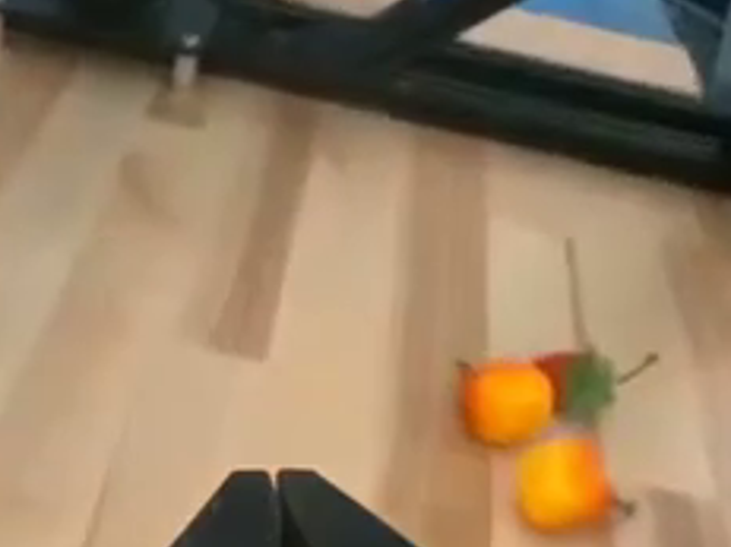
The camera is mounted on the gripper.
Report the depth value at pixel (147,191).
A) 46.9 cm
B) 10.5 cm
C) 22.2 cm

A)

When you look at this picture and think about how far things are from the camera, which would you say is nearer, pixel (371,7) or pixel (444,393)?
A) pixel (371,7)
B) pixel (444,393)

B)

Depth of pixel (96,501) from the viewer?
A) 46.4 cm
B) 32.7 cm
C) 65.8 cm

B)

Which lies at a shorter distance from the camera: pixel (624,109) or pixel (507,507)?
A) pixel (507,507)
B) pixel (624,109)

A)

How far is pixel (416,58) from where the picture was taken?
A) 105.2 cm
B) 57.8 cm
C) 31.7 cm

B)

